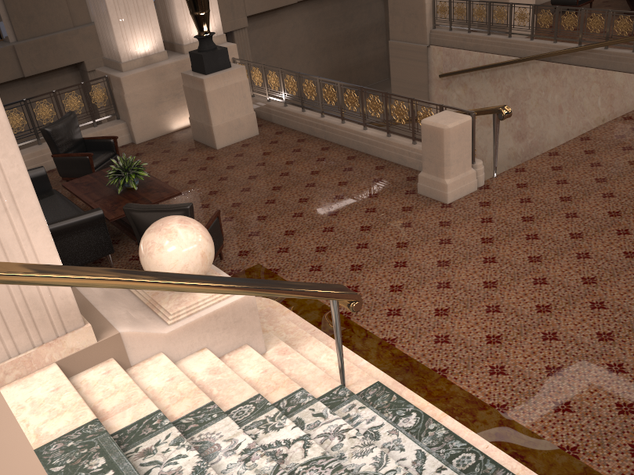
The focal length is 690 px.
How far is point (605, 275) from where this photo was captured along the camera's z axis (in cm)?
578

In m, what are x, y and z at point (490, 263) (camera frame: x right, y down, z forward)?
(1.53, 0.23, 6.16)

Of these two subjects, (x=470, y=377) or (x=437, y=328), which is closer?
(x=470, y=377)

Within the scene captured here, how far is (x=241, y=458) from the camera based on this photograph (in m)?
3.39

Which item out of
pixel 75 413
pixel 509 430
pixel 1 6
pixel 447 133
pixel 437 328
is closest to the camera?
pixel 75 413

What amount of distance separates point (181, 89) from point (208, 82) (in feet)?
4.49

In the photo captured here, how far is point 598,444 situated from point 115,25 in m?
8.57

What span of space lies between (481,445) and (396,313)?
162 cm

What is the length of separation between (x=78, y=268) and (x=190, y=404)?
1058 millimetres

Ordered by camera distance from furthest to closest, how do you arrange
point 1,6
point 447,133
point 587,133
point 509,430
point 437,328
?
point 1,6 → point 587,133 → point 447,133 → point 437,328 → point 509,430

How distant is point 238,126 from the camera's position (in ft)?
32.3

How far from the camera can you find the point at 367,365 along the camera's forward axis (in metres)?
5.06

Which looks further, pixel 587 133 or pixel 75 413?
pixel 587 133

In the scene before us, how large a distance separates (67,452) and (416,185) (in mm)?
5416

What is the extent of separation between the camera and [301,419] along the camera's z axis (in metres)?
3.97

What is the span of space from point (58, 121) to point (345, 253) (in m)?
4.56

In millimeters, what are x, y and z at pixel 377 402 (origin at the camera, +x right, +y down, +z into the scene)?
(399, 1086, 4470)

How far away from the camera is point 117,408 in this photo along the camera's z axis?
12.1 ft

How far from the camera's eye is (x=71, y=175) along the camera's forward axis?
8.94 metres

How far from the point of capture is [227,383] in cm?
415

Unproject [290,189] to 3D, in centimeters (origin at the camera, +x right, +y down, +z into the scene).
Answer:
(-31, -55, 818)

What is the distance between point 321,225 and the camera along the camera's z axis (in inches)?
285

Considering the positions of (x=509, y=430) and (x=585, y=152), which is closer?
(x=509, y=430)
